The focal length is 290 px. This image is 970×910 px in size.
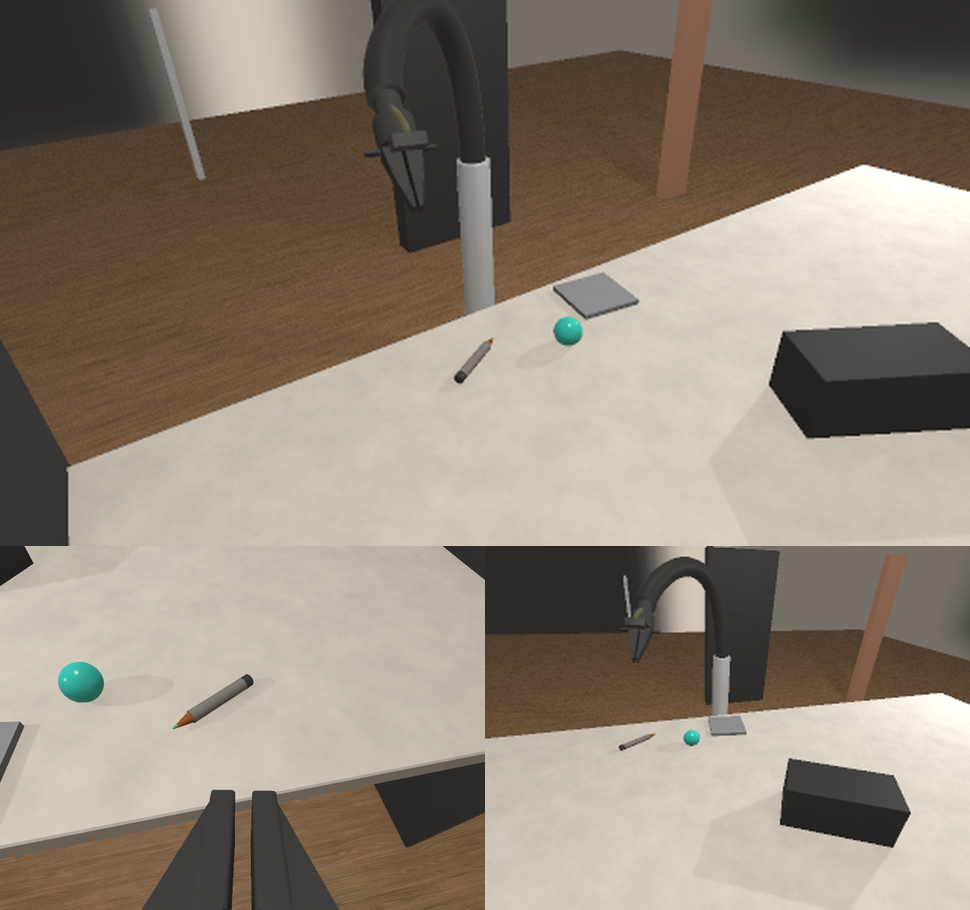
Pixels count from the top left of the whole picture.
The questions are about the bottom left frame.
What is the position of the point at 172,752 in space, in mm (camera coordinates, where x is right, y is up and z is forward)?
(-69, -24, 291)

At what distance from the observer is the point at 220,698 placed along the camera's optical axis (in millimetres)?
316

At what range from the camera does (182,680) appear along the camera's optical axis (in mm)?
347

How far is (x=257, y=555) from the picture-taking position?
526mm

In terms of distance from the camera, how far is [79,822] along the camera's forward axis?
0.249 metres

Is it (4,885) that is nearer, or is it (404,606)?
(404,606)

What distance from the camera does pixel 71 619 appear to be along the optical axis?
40.4 centimetres

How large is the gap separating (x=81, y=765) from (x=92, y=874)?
0.640 metres

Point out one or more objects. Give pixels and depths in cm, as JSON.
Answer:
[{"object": "ball", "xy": [80, 681], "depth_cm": 29.1}, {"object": "marker", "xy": [215, 700], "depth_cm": 31.3}]

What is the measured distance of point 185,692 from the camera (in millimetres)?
336

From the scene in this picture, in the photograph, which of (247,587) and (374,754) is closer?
(374,754)

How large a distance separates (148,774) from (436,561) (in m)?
0.625

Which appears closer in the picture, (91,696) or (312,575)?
(91,696)

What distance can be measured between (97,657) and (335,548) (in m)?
0.476

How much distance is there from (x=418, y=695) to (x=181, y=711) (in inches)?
10.94

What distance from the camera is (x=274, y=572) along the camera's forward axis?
19.45 inches

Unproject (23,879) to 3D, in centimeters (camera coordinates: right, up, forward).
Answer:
(-56.0, -38.7, 75.1)

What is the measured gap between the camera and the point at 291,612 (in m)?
0.432
